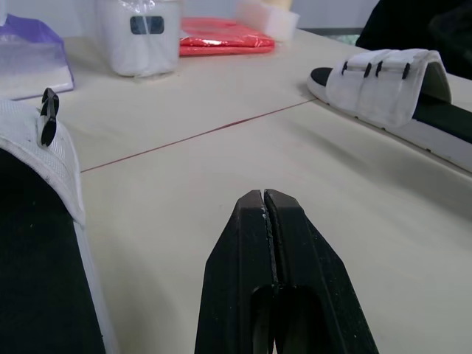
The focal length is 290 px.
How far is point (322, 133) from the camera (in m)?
0.295
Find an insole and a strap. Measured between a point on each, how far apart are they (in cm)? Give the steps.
Insole: pixel (48, 316), depth ~ 10.6 cm
Strap: pixel (377, 85), depth ~ 29.3 cm
Offset in the image plane ~ 25.8 cm
Depth offset = 29.3 - 10.6 = 18.7 cm
Straight-line distance = sqrt(offset in the image plane**2 + depth offset**2) = sqrt(25.8**2 + 18.7**2) = 31.9 cm
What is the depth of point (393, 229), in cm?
19.1
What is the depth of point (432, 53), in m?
0.274
